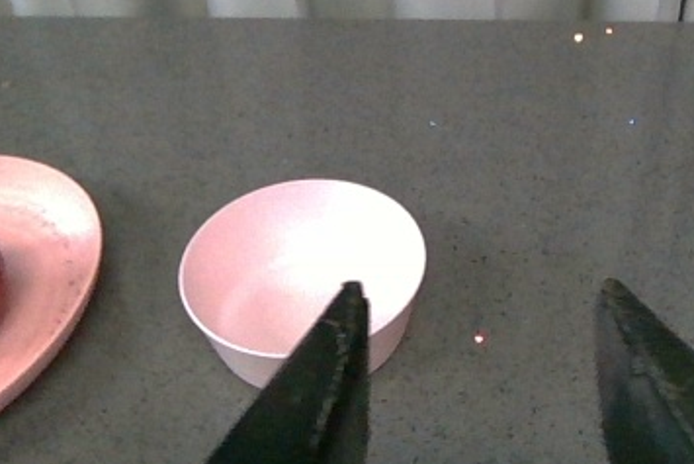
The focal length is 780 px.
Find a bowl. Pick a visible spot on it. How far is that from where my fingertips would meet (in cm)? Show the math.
Where the fingertips would meet: pixel (480, 302), depth ≈ 10.0 cm
Bowl: pixel (272, 255), depth ≈ 43.8 cm
Forward = object depth - fingertip depth = 43.8 - 10.0 = 33.8 cm
Right of the fingertips ≈ -9.0 cm
Down from the fingertips ≈ 5.0 cm
Total distance = sqrt(forward^2 + right^2 + down^2) = sqrt(33.8^2 + (-9.0)^2 + 5.0^2) = 35.3 cm
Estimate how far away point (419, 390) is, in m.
0.37
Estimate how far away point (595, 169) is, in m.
0.53
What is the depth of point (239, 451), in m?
0.07
